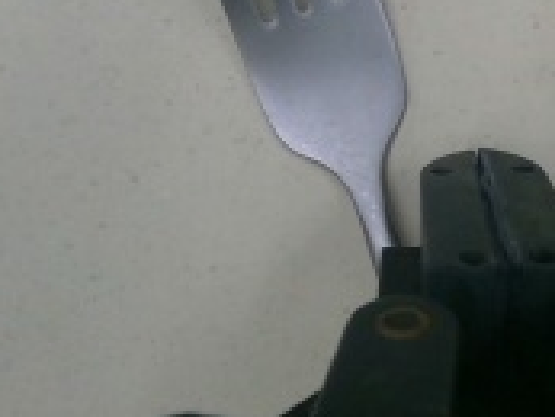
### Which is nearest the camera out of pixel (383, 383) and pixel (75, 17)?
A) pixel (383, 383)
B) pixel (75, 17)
A

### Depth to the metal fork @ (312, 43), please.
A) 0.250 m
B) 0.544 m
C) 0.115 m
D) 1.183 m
C

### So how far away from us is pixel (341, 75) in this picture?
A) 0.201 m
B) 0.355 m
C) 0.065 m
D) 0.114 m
D

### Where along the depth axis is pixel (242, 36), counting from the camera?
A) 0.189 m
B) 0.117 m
B

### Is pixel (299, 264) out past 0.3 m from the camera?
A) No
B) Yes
A

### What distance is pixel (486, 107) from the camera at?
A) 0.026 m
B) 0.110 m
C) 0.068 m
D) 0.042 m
B

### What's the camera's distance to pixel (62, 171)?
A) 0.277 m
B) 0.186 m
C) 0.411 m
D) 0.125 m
D

